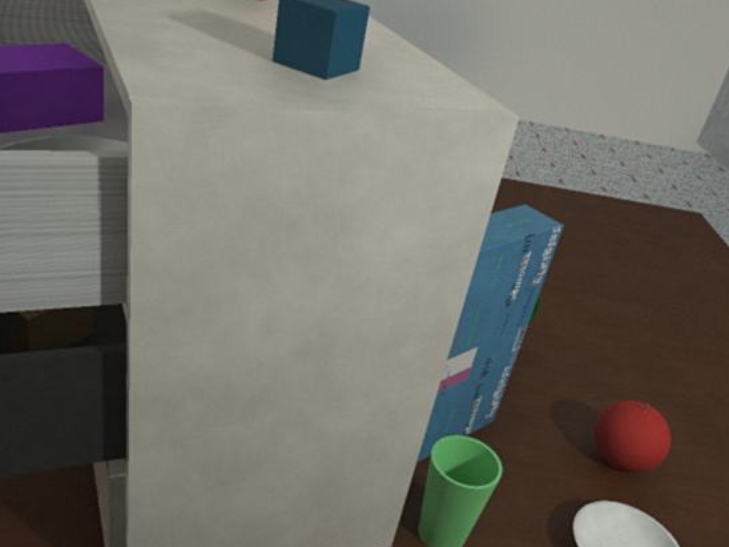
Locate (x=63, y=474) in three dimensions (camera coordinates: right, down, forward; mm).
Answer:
(-287, 192, 683)

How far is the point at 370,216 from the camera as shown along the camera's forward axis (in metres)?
0.465

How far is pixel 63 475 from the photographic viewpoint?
0.681 metres

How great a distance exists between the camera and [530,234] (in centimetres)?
69.7

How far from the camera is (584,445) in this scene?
85.6cm

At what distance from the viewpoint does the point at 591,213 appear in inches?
58.12

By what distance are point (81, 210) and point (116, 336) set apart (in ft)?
0.814

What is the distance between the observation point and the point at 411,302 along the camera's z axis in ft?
1.707

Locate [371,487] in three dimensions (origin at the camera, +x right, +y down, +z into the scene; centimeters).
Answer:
(0.6, 18.4, 61.9)

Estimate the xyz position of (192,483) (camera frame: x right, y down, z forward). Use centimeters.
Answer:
(-12.8, 15.6, 53.2)

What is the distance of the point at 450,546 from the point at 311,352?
0.945 feet

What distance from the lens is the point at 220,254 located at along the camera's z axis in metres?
0.437

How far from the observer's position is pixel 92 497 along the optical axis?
66.7 cm

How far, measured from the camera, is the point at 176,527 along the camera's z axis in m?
0.551

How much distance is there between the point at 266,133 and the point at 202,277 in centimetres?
9.8

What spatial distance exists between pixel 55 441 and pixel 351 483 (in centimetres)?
24.0

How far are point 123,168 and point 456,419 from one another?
504 millimetres

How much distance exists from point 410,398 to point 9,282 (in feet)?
1.000
